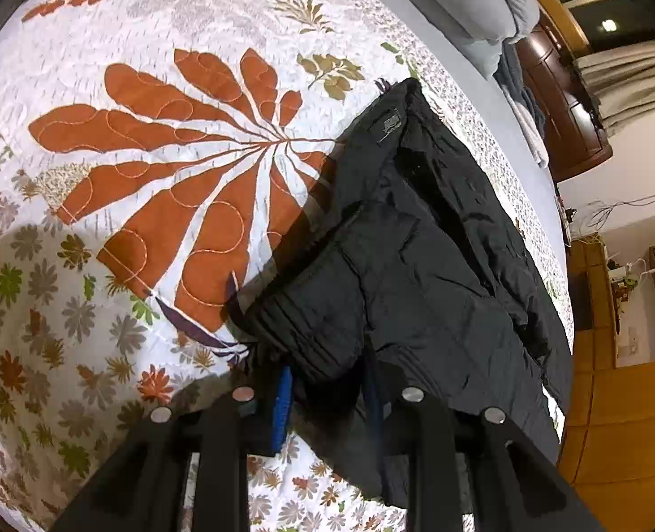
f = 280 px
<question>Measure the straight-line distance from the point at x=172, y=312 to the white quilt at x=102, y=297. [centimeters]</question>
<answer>2.8</answer>
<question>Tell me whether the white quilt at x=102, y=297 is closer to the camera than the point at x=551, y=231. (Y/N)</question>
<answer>Y</answer>
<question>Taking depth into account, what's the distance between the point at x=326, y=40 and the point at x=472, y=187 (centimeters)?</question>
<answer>21.5</answer>
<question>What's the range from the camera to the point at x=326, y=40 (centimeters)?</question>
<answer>20.2</answer>
